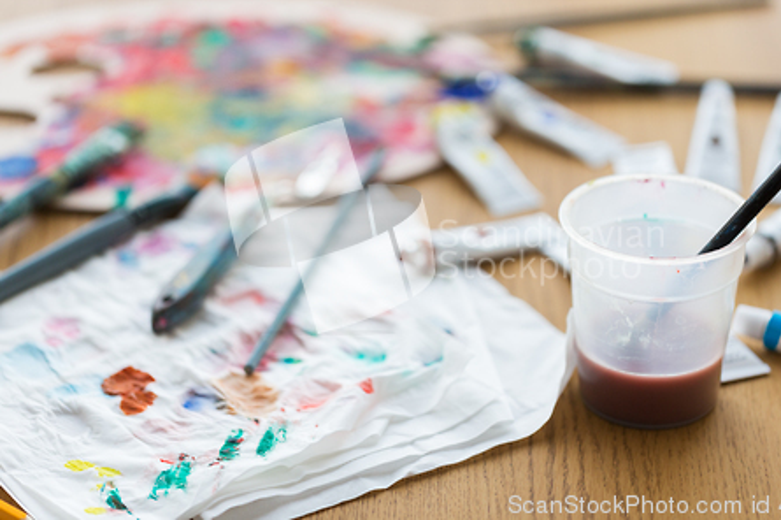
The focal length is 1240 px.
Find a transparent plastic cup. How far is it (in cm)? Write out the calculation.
Pixel: (652, 296)
Edges: (650, 176), (652, 427)
Apparent size = sqrt((652 - 650)**2 + (427 - 176)**2) = 251 px
Physical size ~ 9.5 cm
Depth = focal length * physical size / apparent size = 1240 * 9.5 / 251 = 46.9 cm
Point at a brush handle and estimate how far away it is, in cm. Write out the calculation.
Pixel: (193, 283)
Edges: (153, 331), (232, 236)
Apparent size = sqrt((232 - 153)**2 + (331 - 236)**2) = 124 px
Physical size ~ 5.4 cm
Depth = focal length * physical size / apparent size = 1240 * 5.4 / 124 = 54.0 cm
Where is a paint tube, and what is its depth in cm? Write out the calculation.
Pixel: (594, 58)
Edges: (516, 39), (678, 78)
Apparent size = sqrt((678 - 516)**2 + (78 - 39)**2) = 167 px
Physical size ~ 10.4 cm
Depth = focal length * physical size / apparent size = 1240 * 10.4 / 167 = 77.2 cm
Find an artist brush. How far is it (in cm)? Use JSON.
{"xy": [662, 88], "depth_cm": 73.7}
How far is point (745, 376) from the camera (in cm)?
49.7
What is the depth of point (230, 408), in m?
0.482
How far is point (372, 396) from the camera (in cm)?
48.3
